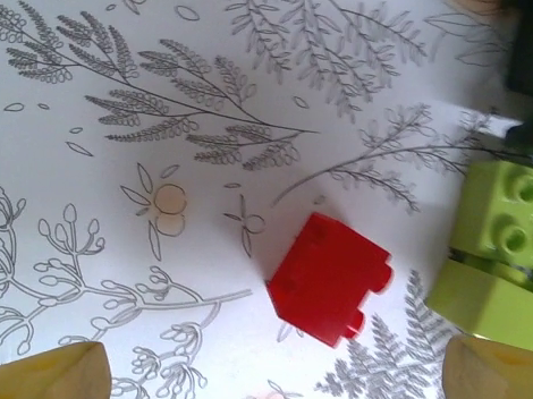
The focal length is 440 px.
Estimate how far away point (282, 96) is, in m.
0.149
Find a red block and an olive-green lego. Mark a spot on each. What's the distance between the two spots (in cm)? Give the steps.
Red block: pixel (330, 268), depth ~ 12.6 cm
Olive-green lego: pixel (519, 213), depth ~ 13.9 cm
Difference in the image plane ~ 6.4 cm
Depth difference = 13.9 - 12.6 = 1.3 cm
Distance = sqrt(difference in the image plane**2 + depth difference**2) = sqrt(6.4**2 + 1.3**2) = 6.5 cm
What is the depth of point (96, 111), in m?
0.143
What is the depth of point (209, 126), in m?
0.147
